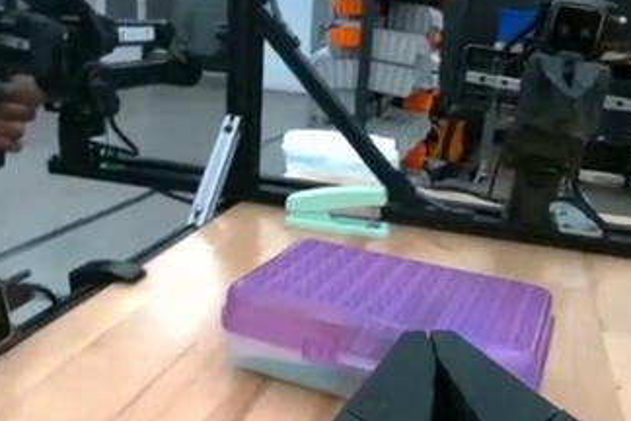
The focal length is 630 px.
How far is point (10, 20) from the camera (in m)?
0.554
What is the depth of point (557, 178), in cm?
72.0
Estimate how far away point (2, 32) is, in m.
0.554
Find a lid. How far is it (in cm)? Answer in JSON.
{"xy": [334, 299], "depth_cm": 40.8}
